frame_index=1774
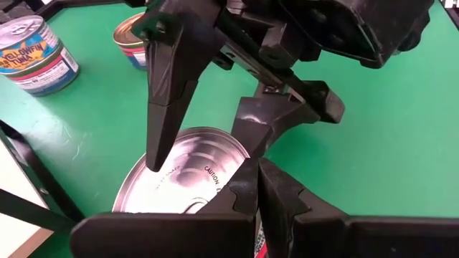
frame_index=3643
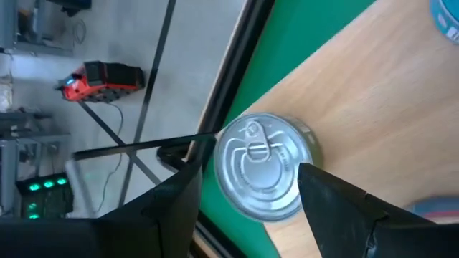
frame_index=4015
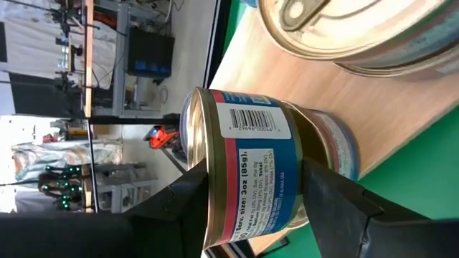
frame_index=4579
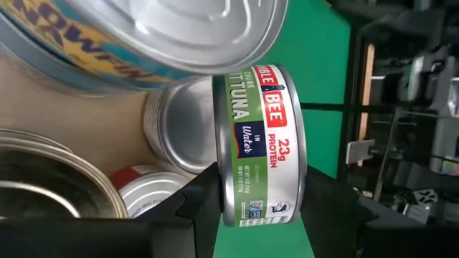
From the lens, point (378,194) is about 480 mm away.
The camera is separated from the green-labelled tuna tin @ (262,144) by 88 mm.
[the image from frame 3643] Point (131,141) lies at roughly 2035 mm from the camera.
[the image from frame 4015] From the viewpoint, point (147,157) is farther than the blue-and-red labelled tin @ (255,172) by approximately 3624 mm.
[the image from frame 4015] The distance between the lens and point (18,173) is 3313 mm.
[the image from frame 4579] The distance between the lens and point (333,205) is 64 mm.
